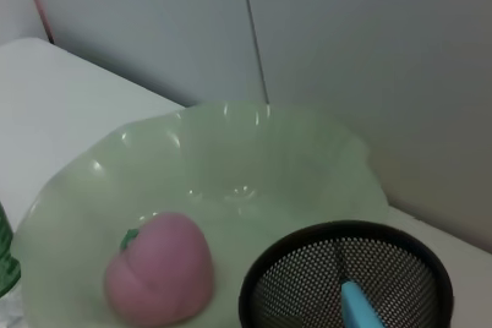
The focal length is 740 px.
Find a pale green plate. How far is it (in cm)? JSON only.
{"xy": [257, 173], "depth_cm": 50.7}
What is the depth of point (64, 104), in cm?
68.9
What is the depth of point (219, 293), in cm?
44.1
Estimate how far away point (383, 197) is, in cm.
41.3
